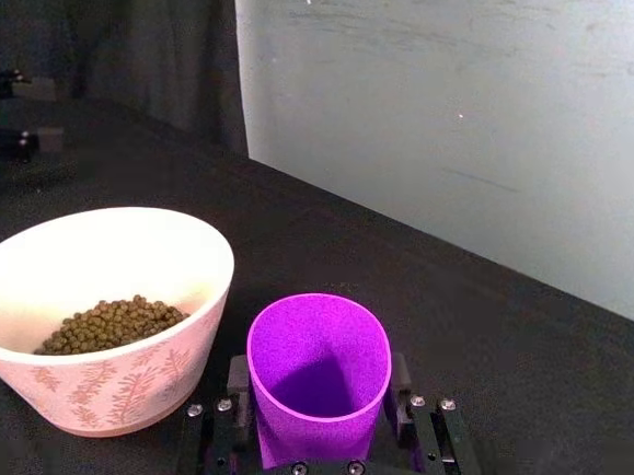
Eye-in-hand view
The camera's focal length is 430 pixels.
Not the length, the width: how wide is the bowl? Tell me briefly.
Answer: Something like 133 mm.
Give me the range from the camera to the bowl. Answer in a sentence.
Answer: The depth is 268 mm.
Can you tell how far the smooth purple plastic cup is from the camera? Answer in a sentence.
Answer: I'd say 171 mm.
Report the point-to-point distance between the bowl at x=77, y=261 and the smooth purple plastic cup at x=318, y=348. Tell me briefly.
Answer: Around 175 mm, point to point.
